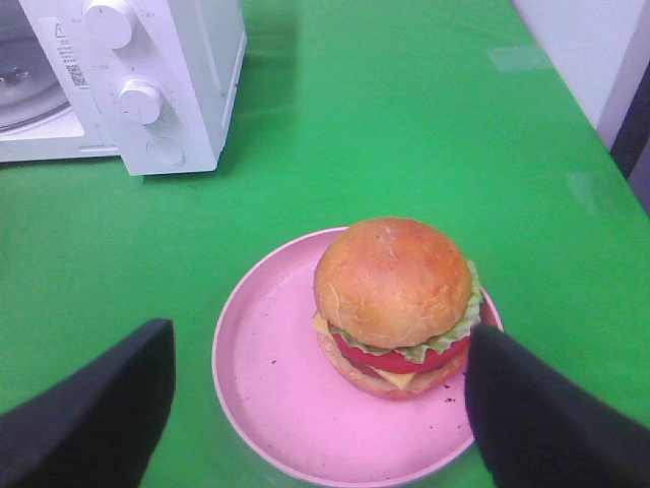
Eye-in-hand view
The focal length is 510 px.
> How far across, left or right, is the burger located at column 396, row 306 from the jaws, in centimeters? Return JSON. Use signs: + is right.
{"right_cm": 4.9}
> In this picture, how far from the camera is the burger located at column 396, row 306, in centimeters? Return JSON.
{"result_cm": 32.4}
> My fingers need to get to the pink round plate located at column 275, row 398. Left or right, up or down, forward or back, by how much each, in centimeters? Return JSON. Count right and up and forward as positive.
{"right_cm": -3.3, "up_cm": -18.1, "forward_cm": 20.6}
